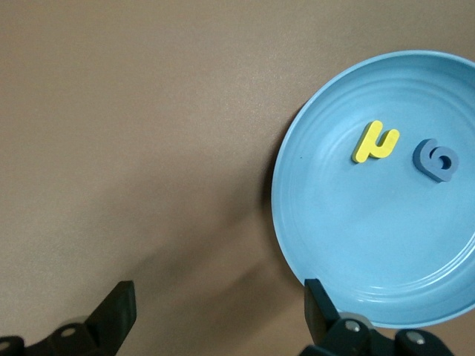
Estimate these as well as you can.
[request] How much space is there between your fingertips and the blue plate located at (383,233)? Roughly is fine. Reply in plain English.
[reply] Close to 5 inches.
[request] What's the move from fingertips to the yellow letter located at (367,147), per gripper axis? Roughly is fine. Reply in plain English.
[reply] 4 inches right, 3 inches up and 2 inches forward from the fingertips.
